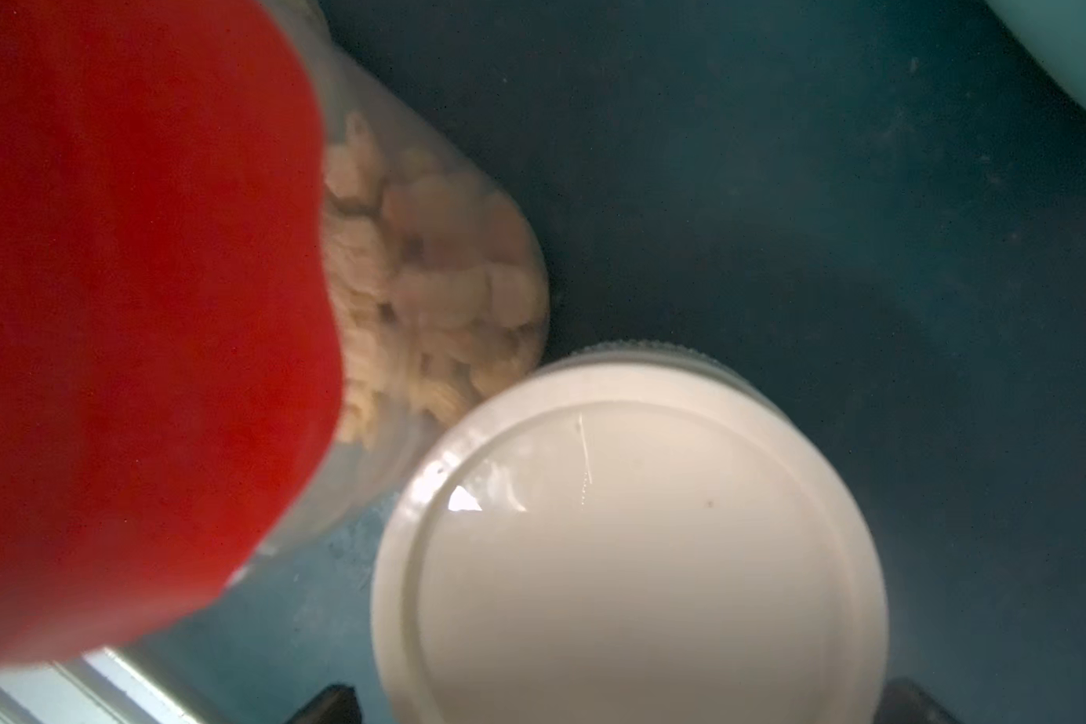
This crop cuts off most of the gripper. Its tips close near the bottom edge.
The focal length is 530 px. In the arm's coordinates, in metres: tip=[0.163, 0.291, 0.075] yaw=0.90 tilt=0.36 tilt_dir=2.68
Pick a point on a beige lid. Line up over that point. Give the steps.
Beige lid: pixel (631, 609)
Going straight down, the gripper lands at: (616, 716)
Gap right in the picture ≈ 0.004 m
Gap up in the picture ≈ 0.025 m
Picture right, in the arm's axes = (cos(yaw), sin(yaw)) = (cos(0.90), sin(0.90)) = (0.622, 0.783)
Picture up, in the arm's axes = (-sin(yaw), cos(yaw)) = (-0.783, 0.622)
Move = gap right * picture right + gap up * picture up = 0.004 * (0.622, 0.783) + 0.025 * (-0.783, 0.622) = (-0.017, 0.019) m
Goal = tip + move = (0.163, 0.291) + (-0.017, 0.019) = (0.146, 0.310) m
Distance to move = sqrt((-0.017)^2 + 0.019^2) = 0.025 m
Lined up before the move (within 0.02 m)? 0.025 >= 0.02, so no
